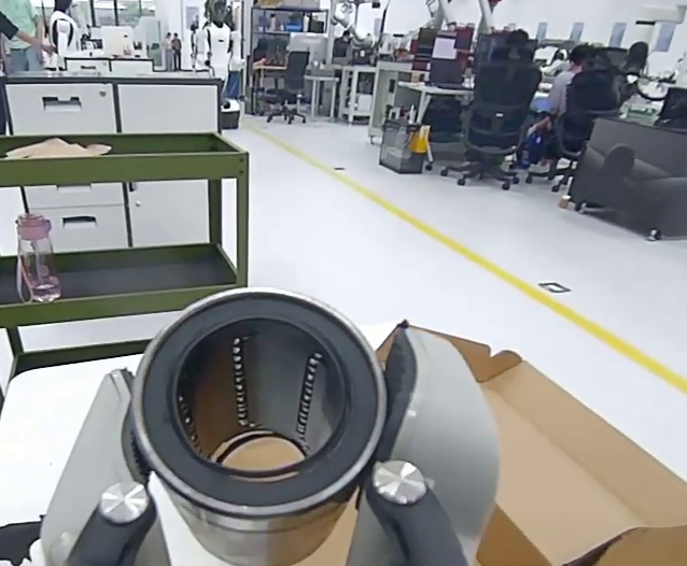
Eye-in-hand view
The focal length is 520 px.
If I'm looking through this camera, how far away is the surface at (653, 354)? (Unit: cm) About 204.8 centimetres.
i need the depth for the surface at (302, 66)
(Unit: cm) About 601.0 centimetres.
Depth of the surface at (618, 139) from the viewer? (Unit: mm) About 3482 millimetres.
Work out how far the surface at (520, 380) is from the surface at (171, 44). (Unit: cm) About 608.8 centimetres.
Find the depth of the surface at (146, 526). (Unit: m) About 0.077 metres.
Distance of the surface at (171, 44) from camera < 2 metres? No.
